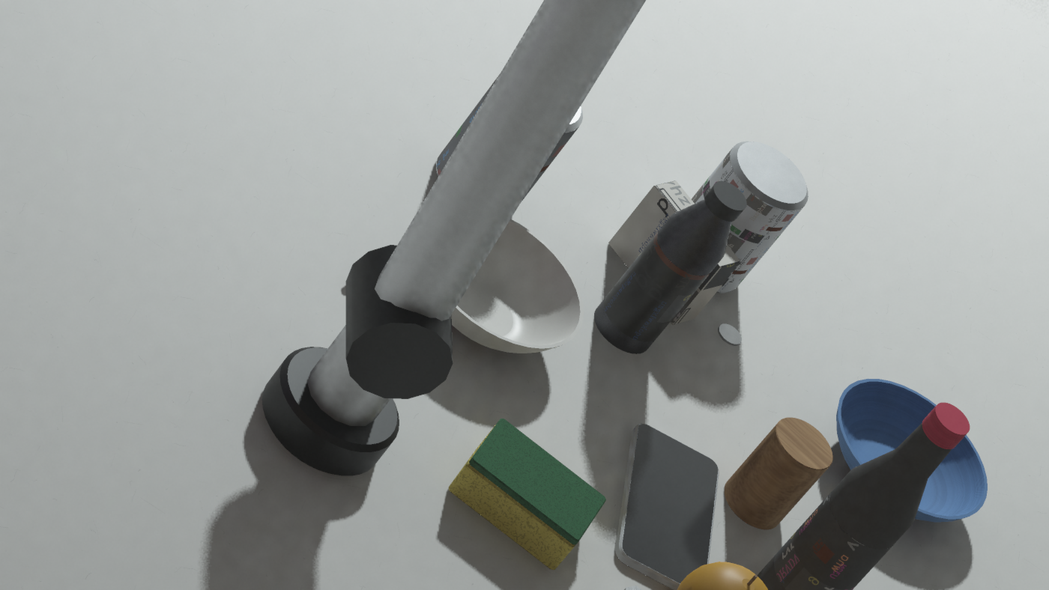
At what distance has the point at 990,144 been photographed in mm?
3680

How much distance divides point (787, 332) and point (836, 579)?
1.202 ft

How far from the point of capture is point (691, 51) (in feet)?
11.546

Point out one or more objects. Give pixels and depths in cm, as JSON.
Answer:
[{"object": "coin", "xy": [729, 335], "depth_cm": 325.9}, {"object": "bottle", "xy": [669, 270], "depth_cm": 312.0}]

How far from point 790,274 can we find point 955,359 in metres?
0.165

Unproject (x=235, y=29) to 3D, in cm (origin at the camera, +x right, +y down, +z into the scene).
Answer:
(-22.7, -20.9, 318.8)

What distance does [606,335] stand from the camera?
3.169 metres

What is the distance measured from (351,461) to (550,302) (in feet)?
1.016

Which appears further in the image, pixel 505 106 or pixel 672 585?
pixel 672 585

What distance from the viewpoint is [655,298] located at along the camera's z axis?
3.136m

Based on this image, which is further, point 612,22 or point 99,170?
point 99,170

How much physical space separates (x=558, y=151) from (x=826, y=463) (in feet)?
1.064

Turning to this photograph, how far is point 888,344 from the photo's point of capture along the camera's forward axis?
11.068 ft

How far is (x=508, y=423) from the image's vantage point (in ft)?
9.751

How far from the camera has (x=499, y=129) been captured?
8.873 ft

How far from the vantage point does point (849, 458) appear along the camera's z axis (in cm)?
318.7

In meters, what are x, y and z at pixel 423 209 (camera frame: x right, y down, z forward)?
(-0.069, -0.059, 2.776)
